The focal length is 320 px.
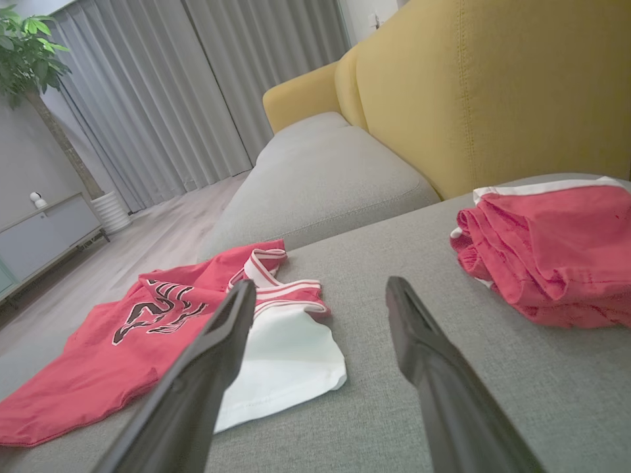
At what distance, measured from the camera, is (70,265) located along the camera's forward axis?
2714 millimetres

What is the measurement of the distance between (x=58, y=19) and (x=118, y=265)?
284.1cm

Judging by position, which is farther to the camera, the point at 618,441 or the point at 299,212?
the point at 299,212

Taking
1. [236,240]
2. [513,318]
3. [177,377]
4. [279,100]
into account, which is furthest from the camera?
[279,100]

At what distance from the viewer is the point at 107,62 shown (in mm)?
3412

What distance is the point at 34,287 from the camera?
2.480 meters

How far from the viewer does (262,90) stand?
3.622m

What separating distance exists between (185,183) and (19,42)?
1.847 metres

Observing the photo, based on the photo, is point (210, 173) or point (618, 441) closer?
point (618, 441)

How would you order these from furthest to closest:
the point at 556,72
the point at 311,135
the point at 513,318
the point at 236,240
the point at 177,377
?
the point at 311,135 > the point at 236,240 > the point at 556,72 > the point at 513,318 > the point at 177,377

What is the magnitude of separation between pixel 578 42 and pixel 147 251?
240.2 cm

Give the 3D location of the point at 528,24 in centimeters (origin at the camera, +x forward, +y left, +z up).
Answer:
(47.3, -30.6, 30.5)

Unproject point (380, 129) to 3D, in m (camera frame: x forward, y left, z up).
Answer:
(1.239, -0.240, 0.399)

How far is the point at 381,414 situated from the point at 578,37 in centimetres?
59.9

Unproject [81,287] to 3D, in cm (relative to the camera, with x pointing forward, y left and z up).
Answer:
(204.2, 151.4, -32.8)

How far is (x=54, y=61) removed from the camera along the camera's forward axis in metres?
2.881

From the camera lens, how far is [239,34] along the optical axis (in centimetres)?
340.5

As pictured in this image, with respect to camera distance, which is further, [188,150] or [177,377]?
[188,150]

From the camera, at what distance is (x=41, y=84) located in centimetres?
284.1

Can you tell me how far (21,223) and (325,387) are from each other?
9.408 feet

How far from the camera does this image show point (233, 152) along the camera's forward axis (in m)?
3.851

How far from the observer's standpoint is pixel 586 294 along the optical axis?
17.8 cm

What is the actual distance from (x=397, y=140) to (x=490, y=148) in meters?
0.446
